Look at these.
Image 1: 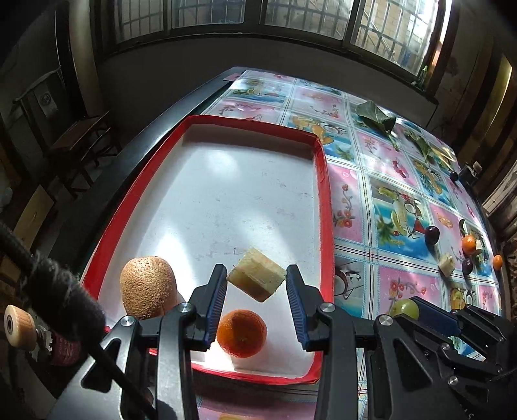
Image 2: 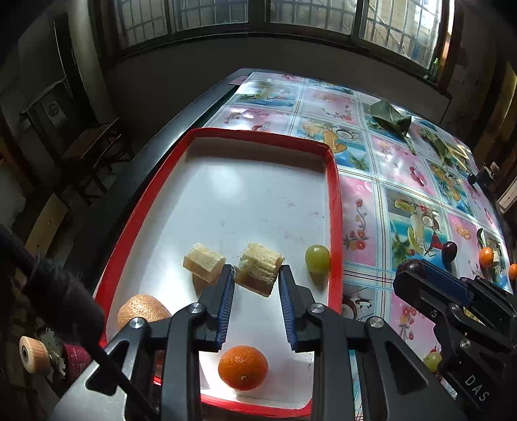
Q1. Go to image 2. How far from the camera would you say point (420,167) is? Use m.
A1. 0.282

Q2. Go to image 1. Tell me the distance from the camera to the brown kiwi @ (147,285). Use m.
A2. 0.119

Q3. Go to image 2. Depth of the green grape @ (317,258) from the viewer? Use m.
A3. 0.168

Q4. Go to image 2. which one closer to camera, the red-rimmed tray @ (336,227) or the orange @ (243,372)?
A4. orange

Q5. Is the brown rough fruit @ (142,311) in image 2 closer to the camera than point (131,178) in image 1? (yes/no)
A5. yes

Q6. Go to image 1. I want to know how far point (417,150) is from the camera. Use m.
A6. 0.378

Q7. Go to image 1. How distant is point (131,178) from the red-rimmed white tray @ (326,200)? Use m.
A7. 0.245

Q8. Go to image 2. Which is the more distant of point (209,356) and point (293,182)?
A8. point (293,182)

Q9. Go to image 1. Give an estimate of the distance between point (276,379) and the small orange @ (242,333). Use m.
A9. 0.044

